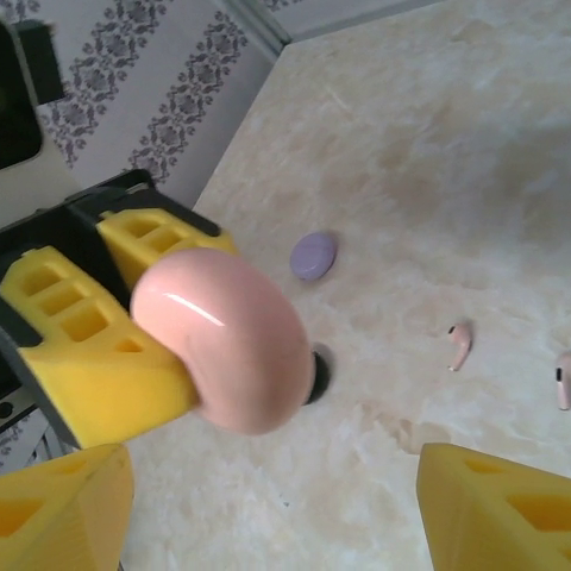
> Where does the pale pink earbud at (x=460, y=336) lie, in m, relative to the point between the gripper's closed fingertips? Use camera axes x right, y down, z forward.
(0.130, -0.004, 0.229)
